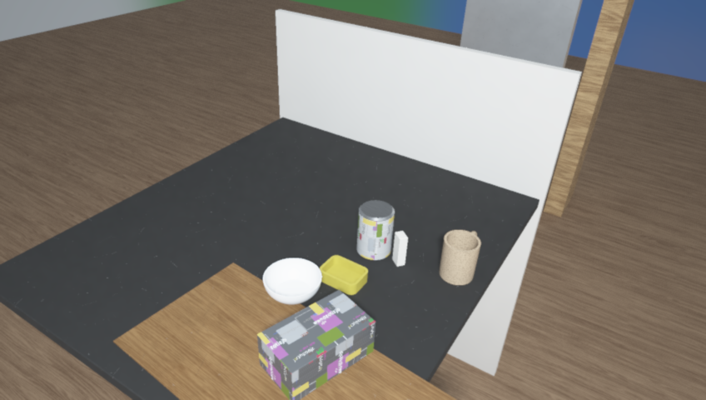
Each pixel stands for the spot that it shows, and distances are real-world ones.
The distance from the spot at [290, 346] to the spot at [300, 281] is 23.3 centimeters.
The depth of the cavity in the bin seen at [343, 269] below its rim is 2.0 centimeters.
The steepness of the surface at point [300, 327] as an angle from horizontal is 0 degrees.
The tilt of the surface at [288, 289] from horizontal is 0 degrees.
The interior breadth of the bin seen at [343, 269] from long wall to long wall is 5.3 centimeters.
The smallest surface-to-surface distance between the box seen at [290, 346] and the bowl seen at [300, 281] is 5.1 centimeters.
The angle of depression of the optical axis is 33 degrees.
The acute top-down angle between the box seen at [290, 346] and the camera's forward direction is 48 degrees.
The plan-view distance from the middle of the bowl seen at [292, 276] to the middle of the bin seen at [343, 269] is 10.9 centimeters.
